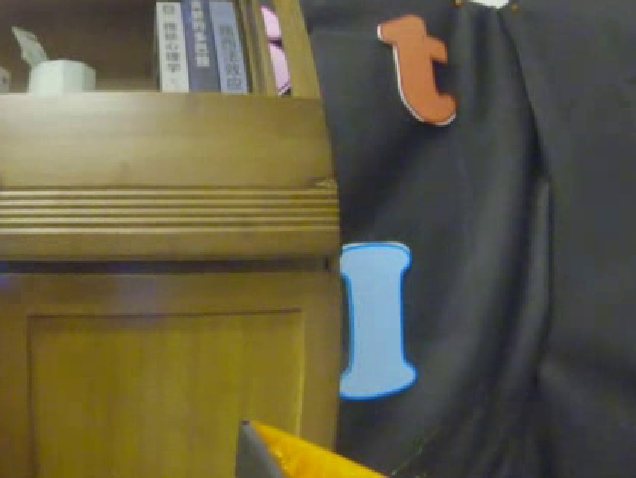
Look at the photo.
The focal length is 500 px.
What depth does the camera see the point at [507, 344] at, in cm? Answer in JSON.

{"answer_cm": 110.6}

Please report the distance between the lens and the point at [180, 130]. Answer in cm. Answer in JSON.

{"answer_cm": 37.1}

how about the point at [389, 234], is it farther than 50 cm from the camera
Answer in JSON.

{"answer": true}

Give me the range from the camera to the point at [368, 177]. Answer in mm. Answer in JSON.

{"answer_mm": 1080}

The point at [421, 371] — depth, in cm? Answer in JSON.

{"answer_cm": 103.0}

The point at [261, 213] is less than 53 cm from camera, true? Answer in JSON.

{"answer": true}

